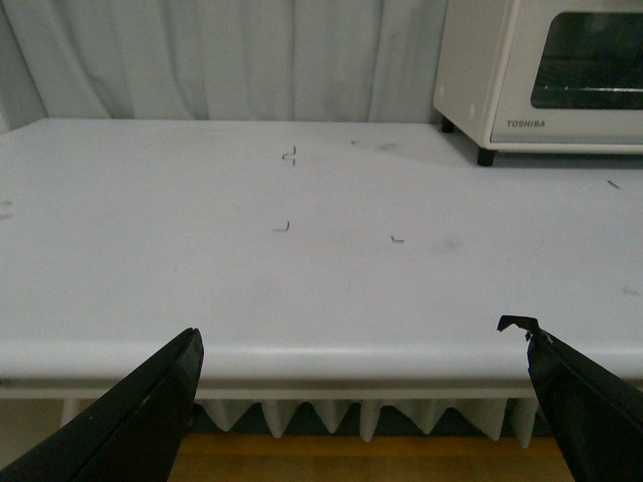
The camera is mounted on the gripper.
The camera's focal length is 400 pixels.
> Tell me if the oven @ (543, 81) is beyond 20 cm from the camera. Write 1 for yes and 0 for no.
1
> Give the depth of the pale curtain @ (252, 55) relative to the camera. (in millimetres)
The depth is 606 mm.
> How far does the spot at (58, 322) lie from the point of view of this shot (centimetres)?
Depth: 27.0 cm.
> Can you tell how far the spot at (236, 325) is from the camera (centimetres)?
The depth is 27.1 cm.
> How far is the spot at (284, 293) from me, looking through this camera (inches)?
Roughly 11.9 in.
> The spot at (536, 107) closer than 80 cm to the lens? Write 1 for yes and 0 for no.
1
